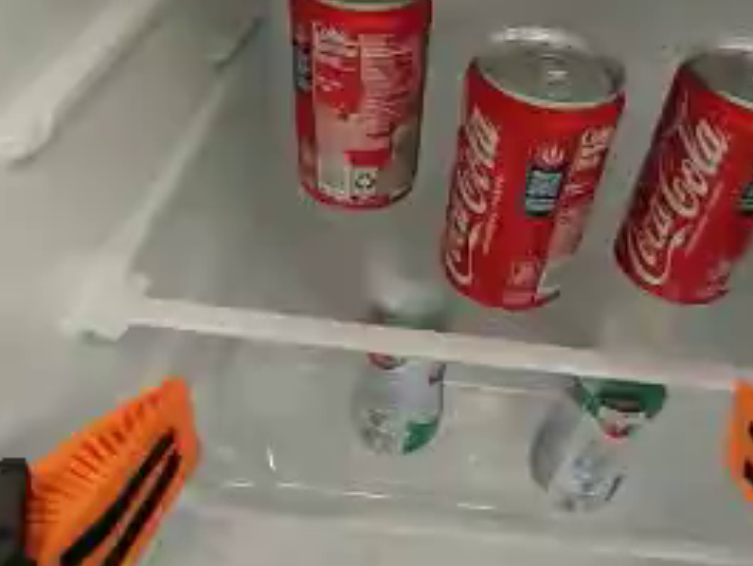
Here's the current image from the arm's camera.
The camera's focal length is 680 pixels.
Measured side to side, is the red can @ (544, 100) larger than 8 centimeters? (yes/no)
No.

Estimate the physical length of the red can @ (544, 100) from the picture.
I'd put the red can @ (544, 100) at 11.0 centimeters.

